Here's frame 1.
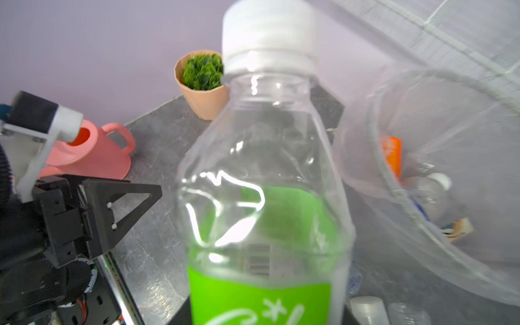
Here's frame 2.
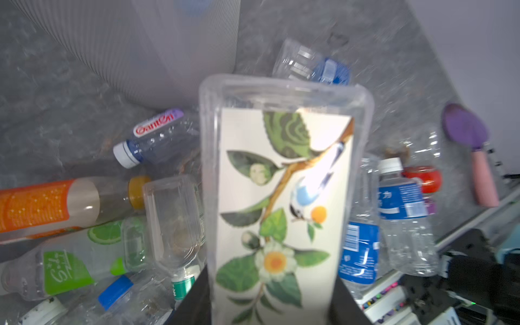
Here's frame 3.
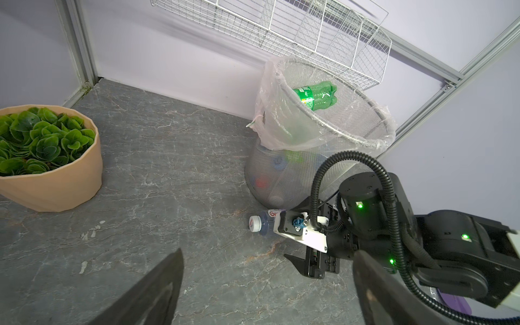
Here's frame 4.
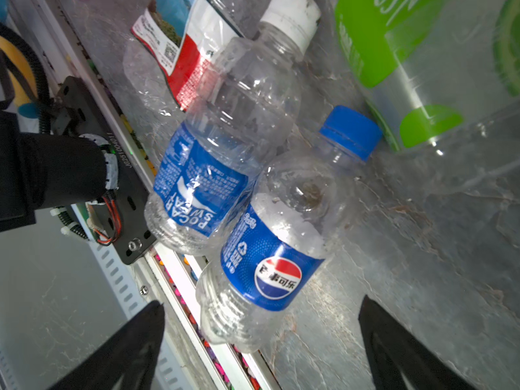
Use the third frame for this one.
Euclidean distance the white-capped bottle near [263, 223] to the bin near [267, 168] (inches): 4.5
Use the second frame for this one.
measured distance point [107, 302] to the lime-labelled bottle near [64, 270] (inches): 2.2
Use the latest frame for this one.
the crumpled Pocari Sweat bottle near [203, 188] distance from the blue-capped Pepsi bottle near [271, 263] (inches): 2.2
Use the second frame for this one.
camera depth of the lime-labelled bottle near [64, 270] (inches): 7.5
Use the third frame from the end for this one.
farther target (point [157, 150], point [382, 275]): point [382, 275]
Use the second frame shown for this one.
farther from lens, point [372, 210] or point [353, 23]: point [353, 23]
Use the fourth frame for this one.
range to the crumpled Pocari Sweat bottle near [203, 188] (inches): 5.2
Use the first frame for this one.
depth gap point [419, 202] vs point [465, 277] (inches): 4.2
